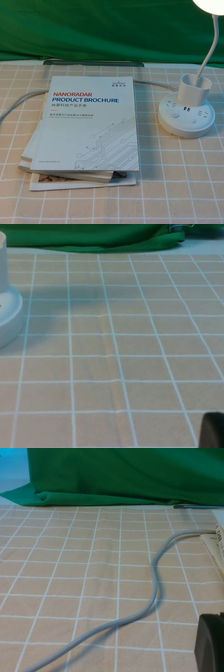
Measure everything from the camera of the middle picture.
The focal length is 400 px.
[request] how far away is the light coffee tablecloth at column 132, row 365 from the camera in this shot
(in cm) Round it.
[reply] Approximately 39 cm.
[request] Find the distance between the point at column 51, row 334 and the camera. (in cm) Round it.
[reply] Roughly 43 cm.
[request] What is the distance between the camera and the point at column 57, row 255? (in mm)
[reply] Somewhere near 593 mm.
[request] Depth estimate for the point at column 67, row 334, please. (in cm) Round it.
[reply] It's roughly 43 cm from the lens.
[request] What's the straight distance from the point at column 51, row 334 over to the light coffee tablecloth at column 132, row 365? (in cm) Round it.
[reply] Around 10 cm.
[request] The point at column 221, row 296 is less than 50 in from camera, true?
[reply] yes
